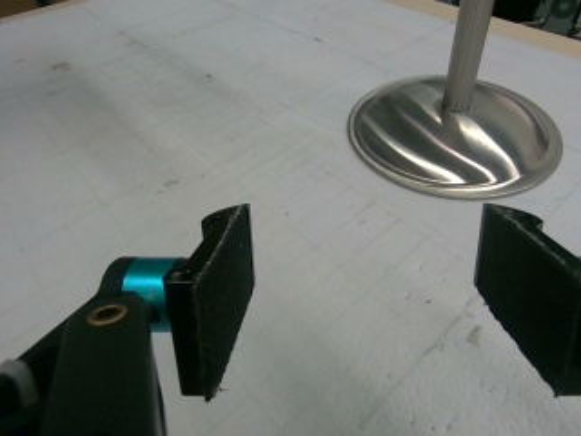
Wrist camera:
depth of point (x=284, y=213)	23.5 centimetres.
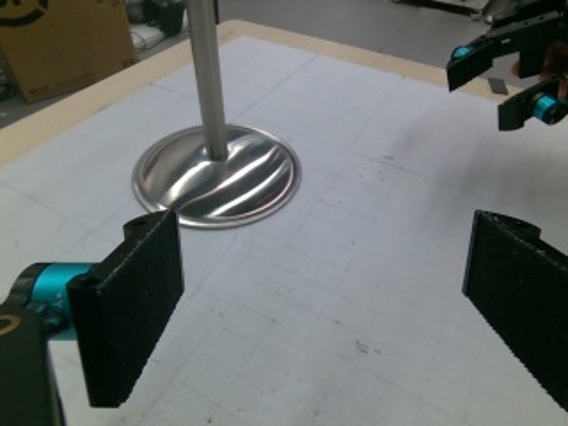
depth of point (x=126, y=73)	51.7 centimetres.
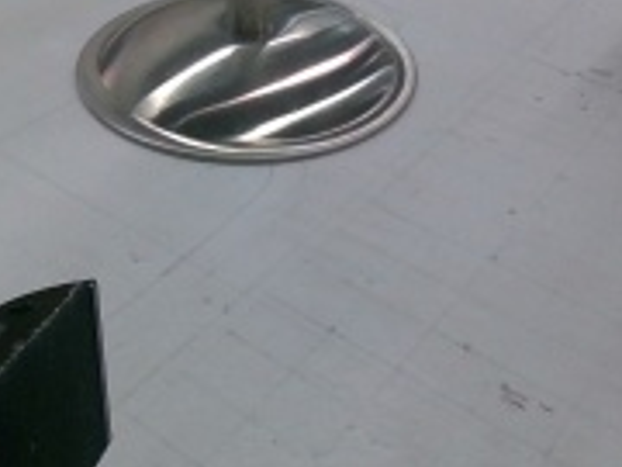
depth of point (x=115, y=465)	19.0 centimetres.
